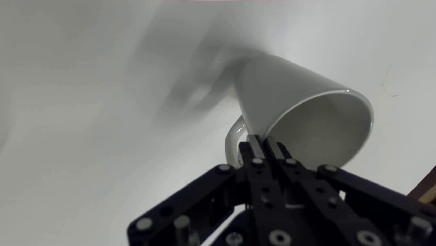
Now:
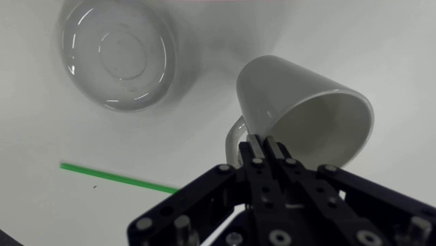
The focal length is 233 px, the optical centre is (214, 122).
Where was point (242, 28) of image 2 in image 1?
[63, 55]
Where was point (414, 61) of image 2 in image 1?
hidden
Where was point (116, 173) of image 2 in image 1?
out of view
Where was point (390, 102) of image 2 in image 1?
hidden
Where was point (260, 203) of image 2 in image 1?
on the gripper
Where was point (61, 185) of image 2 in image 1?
out of view
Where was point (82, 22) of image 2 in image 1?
out of view
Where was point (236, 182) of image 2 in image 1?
on the gripper
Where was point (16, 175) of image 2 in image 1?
out of view
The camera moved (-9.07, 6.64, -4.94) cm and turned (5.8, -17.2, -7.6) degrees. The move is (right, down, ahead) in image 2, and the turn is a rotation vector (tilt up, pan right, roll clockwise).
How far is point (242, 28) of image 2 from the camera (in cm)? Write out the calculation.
Match in image 1: (63, 55)
Lens distortion: small
Corrected for the turn = (63, 55) rotated by (-5.8, 17.2, 7.6) degrees = (157, 74)
Shift in x = 157 - 242 = -85 px
Pixels from centre = 157 - 214 = -57 px
Depth = (focal length · move right - pixels from centre · move ahead) / shift = (233 · (-9.07) - (-57) · (-4.94)) / (-85) = (-2113.31 - 281.58) / (-85) = -2394.89 / (-85) = 28.2 cm
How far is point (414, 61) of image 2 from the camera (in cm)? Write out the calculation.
Match in image 1: hidden, so can't triangulate
Depth ≈ 28.9 cm
